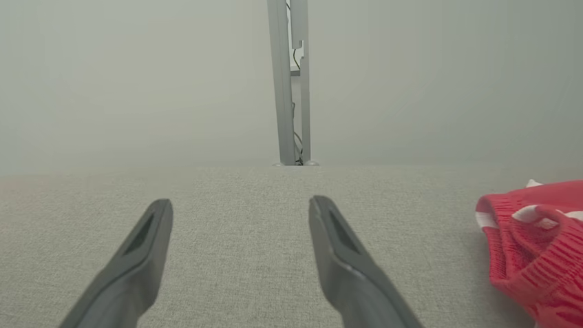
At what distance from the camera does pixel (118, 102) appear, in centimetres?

Somewhere near 70.0 cm.

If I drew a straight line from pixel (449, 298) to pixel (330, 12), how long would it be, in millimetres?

~487 mm

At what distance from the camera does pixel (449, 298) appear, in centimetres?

Looks like 24.5 cm.

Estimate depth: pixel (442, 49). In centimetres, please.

The camera is 60.8 cm from pixel (442, 49).

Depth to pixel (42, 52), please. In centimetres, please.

64.4 cm, roughly.

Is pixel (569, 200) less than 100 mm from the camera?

no

